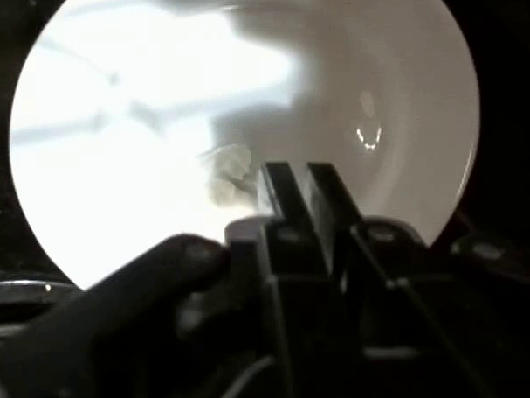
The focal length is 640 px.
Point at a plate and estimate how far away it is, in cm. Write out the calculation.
Pixel: (255, 45)
Endpoints: (10, 122), (471, 61)
Size in the image = √((471 − 10)² + (122 − 61)²) = 465 px
Physical size ≈ 21.2 cm
Depth = focal length × physical size ÷ size in the image = 640 × 21.2 ÷ 465 = 29.2 cm
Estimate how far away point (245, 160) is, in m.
0.323
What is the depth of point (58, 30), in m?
0.271
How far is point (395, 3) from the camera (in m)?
0.283
